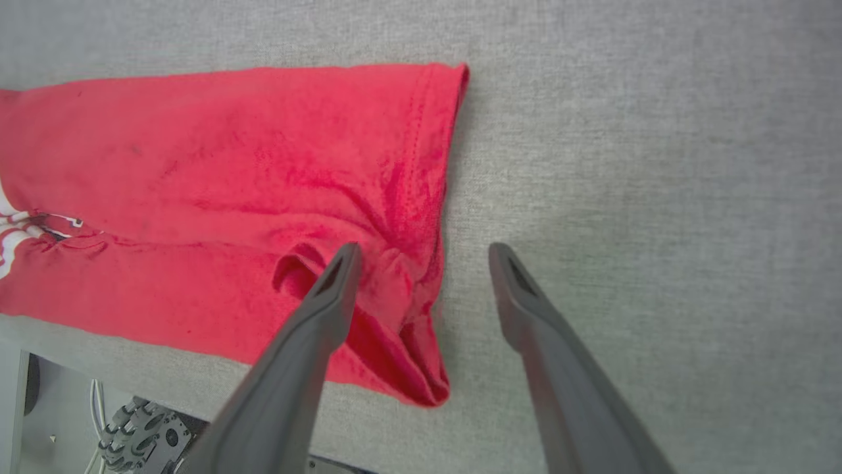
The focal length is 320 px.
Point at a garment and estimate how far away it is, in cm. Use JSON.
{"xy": [230, 164], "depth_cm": 15.5}
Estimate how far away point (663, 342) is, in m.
0.116
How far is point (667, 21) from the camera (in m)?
0.116
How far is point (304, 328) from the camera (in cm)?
7.4
